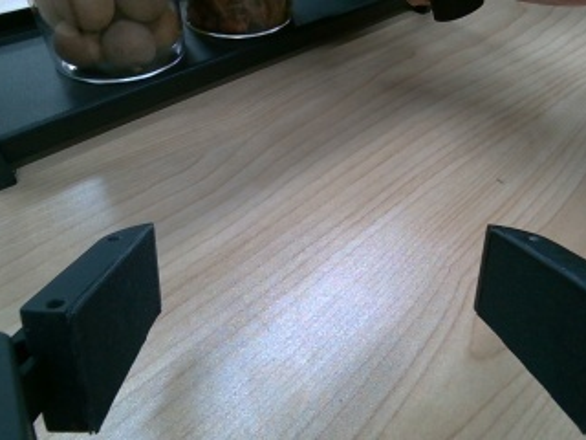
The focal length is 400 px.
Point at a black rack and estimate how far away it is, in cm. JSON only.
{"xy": [19, 112], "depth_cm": 22.1}
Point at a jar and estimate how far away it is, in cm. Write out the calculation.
Location: (112, 39)
Opposite edges: (46, 42), (182, 42)
Span in the image = 182 - 46 = 136 px
Physical span: about 7.4 cm
Depth = focal length * physical span / span in the image = 400 * 7.4 / 136 = 21.8 cm
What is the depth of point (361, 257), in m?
0.171
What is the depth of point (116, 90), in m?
0.235
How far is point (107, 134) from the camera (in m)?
0.223
